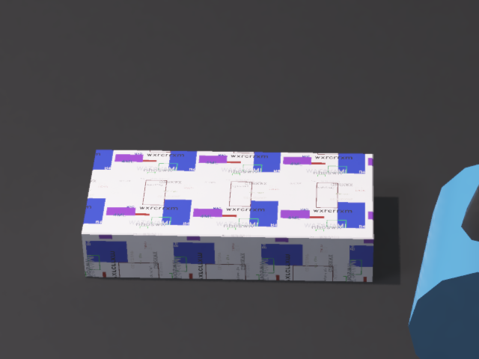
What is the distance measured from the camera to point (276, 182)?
4.029 ft

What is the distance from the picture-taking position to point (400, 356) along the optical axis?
115.5cm

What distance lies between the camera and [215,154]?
1.252 m

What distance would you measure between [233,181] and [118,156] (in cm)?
7.9

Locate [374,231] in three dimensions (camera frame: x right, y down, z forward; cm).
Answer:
(8.6, 3.3, 124.5)

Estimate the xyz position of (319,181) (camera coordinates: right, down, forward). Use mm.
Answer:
(50, 1, 1229)

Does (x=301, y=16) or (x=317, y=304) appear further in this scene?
(x=301, y=16)

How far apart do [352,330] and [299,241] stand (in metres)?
0.064

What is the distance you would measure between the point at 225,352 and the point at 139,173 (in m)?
0.144

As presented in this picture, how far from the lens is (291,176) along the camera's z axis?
1.233m

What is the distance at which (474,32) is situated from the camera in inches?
55.91

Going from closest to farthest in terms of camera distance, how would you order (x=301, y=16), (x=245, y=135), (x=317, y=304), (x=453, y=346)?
(x=453, y=346)
(x=317, y=304)
(x=245, y=135)
(x=301, y=16)

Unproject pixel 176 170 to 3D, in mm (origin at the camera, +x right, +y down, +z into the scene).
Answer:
(-40, -6, 1240)

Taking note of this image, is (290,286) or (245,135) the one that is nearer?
(290,286)

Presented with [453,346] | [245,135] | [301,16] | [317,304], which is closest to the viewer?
[453,346]

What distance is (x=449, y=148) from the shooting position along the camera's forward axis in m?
1.312

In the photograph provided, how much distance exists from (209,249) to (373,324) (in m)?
0.111

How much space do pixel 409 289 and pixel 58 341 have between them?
0.218 meters

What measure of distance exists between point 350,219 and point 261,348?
0.101 meters

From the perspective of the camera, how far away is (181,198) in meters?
1.218

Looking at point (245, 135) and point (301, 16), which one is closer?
point (245, 135)

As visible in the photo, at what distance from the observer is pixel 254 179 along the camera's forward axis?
1231 millimetres

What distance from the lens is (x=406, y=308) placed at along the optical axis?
1188 millimetres
